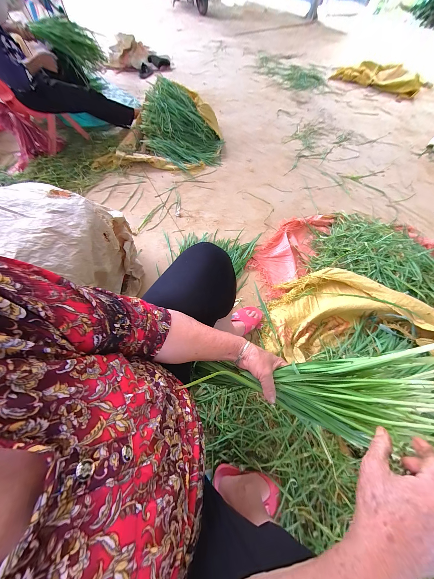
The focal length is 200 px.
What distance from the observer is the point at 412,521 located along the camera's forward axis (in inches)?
7.24

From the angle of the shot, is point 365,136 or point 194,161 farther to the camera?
point 365,136

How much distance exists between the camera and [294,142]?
1525mm

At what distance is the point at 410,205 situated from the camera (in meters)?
1.201

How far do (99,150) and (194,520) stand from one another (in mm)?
2061

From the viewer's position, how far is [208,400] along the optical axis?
69.2 cm

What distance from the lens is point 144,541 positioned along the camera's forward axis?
17.4cm

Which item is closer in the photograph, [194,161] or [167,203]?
[167,203]

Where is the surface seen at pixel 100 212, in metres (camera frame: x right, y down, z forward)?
(-0.398, -0.262, 0.671)

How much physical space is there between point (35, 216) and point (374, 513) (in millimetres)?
848

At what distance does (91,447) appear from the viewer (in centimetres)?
18.2

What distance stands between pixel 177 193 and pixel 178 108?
73.3cm

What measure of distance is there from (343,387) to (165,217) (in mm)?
1147

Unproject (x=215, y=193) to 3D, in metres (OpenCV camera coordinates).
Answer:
(-0.010, -0.620, 1.269)

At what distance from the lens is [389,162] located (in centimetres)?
141.2

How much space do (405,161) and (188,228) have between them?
1.668 metres

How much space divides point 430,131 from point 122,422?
275.9 centimetres

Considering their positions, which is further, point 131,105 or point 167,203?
point 131,105

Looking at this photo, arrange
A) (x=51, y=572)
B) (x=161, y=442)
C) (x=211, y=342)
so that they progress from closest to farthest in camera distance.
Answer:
(x=51, y=572), (x=161, y=442), (x=211, y=342)

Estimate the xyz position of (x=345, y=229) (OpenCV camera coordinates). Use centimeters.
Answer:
(69.2, -32.1, 105.5)

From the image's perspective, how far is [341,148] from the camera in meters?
1.533

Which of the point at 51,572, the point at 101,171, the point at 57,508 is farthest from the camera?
the point at 101,171

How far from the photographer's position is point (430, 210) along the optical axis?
3.835 feet
